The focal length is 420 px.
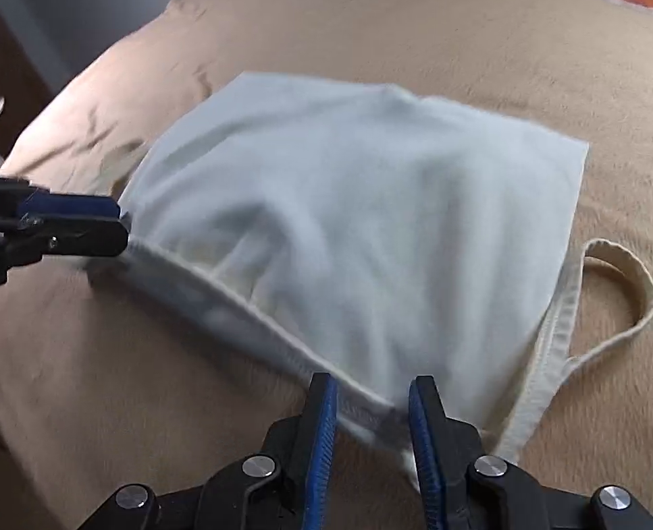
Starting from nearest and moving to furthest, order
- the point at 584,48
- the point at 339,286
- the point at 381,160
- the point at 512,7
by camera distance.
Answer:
the point at 339,286 → the point at 381,160 → the point at 584,48 → the point at 512,7

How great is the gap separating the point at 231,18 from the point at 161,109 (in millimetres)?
160

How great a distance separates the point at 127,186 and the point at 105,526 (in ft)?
0.61

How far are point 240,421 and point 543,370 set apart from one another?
110 mm

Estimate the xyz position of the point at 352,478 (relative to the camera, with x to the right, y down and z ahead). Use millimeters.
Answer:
(8, 72, 126)

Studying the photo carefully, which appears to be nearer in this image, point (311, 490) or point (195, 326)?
point (311, 490)

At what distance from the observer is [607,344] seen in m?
0.12

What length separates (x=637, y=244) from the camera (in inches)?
5.59

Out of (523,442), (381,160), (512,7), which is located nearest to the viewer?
(523,442)

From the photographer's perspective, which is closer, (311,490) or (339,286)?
(311,490)

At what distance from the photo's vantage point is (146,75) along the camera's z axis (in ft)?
1.15

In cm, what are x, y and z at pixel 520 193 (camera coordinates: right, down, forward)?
(7.6, -2.9, 15.0)

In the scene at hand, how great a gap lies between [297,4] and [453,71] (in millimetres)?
213

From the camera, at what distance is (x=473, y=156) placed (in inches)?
6.32

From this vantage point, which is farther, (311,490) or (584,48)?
(584,48)

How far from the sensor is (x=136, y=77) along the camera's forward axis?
14.14 inches

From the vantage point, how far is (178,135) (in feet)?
0.71

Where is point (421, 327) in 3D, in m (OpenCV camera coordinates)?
(0.031, 0.020, 0.132)

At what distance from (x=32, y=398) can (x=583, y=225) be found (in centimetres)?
29.0

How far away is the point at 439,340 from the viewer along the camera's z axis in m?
0.13

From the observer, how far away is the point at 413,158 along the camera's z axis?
0.541ft

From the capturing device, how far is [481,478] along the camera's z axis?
2.71 inches

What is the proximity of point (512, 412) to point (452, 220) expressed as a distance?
0.07m
